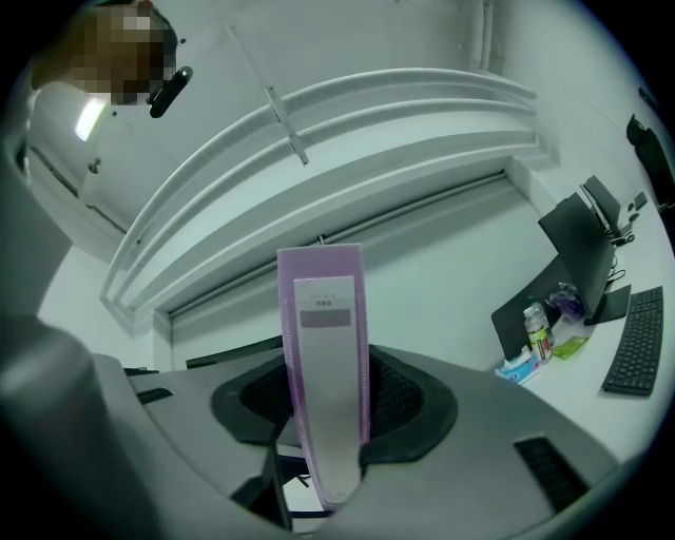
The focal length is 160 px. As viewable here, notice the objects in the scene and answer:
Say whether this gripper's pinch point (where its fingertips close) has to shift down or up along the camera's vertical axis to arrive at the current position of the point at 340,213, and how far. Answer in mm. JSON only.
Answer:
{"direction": "up", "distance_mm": 366}

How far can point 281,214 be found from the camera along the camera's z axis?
985mm

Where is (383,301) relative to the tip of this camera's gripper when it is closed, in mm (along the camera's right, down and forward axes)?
(257, 127, 708)

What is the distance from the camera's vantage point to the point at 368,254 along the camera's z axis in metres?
0.93

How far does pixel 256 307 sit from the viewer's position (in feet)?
3.22

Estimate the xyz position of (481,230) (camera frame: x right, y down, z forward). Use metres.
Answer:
(0.942, -0.238, 0.806)

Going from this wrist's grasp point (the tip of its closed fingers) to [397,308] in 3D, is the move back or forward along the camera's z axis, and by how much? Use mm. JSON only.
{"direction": "forward", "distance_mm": 677}

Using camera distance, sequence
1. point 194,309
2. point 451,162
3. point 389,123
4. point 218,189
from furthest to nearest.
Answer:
point 194,309
point 389,123
point 451,162
point 218,189

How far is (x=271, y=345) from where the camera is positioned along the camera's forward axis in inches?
16.90

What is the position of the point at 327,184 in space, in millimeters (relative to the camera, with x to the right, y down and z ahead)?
(-53, -514, 916)

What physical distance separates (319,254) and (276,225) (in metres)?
0.93

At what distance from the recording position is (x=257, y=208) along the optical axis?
89.9 cm

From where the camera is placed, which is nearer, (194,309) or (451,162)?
(451,162)

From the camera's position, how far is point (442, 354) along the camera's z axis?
2.103ft

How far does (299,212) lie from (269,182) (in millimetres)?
258

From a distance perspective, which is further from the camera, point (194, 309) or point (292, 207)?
point (194, 309)

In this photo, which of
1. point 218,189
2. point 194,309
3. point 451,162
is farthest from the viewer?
point 194,309

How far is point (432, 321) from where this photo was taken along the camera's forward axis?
2.342ft

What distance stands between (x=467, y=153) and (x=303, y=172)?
1.20 meters

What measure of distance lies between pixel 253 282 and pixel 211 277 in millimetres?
329

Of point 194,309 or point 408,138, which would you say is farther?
point 194,309

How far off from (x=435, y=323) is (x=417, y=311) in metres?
0.11

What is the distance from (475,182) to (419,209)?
586mm

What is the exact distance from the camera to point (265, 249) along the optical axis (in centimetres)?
95.1

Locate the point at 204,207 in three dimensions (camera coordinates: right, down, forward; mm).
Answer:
(-773, -351, 741)

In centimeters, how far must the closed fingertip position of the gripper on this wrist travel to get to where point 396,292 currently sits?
78.4

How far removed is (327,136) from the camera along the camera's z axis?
2.202ft
